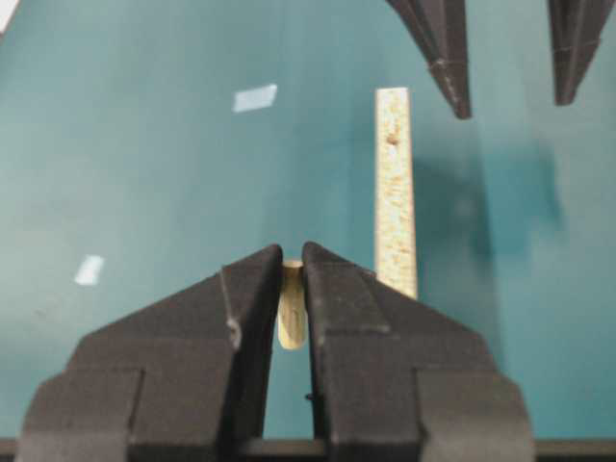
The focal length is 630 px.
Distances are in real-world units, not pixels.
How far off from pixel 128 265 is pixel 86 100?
0.513ft

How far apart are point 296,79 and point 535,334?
0.231 meters

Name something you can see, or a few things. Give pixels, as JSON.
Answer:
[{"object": "rod", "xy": [292, 308]}]

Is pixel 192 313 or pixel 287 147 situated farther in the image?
pixel 287 147

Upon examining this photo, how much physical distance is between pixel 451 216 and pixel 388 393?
27.5 centimetres

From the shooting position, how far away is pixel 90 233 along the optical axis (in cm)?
37.6

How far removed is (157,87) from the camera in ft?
1.458

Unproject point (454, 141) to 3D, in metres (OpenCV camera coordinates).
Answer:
(0.090, -0.059, 0.372)

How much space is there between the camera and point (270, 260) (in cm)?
13.7

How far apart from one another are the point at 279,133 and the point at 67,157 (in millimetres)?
144

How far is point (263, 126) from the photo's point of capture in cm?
40.5

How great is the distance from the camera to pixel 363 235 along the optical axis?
13.51 inches

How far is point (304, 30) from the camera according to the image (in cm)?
45.4

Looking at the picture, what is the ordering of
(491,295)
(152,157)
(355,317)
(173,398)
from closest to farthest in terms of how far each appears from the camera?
(173,398) → (355,317) → (491,295) → (152,157)

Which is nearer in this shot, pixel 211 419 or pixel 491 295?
pixel 211 419

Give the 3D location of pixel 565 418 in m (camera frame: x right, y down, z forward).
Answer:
(0.114, 0.078, 0.272)

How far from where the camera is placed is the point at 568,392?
27.8 centimetres

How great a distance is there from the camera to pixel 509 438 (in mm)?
77
